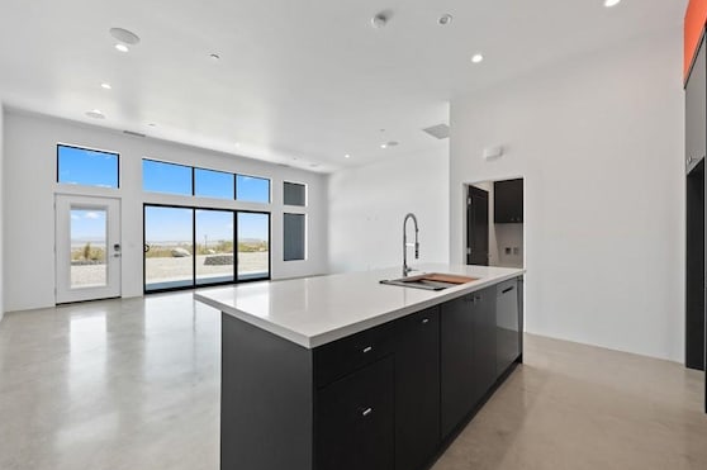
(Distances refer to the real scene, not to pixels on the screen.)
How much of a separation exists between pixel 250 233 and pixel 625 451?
323 inches

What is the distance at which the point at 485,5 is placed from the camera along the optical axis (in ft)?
9.33

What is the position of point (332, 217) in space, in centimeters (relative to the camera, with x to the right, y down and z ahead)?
(-62, -52, 989)

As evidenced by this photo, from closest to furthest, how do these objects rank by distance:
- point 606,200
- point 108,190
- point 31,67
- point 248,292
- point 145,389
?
point 248,292 → point 145,389 → point 606,200 → point 31,67 → point 108,190

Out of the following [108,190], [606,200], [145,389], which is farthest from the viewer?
[108,190]

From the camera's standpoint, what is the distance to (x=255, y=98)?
4.82 meters

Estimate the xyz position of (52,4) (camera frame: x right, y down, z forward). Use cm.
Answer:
(-259, -199, 295)

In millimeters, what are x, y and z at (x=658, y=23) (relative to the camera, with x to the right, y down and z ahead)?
(2900, -2004, 3014)

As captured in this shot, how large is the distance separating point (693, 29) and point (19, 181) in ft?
28.8

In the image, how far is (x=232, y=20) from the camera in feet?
10.3

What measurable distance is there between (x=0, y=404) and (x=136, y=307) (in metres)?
3.57

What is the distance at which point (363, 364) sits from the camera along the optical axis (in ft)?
4.11

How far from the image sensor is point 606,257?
11.1 ft

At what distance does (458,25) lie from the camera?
10.2 feet

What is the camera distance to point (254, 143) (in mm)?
7079

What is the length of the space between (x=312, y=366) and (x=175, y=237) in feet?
24.1

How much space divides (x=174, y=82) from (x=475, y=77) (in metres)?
3.89

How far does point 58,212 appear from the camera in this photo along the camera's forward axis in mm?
5894

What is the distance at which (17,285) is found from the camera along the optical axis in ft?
17.9

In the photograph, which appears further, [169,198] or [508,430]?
[169,198]

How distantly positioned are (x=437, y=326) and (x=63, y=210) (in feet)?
23.3

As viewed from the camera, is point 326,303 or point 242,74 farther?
point 242,74

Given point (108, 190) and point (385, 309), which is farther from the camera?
point (108, 190)
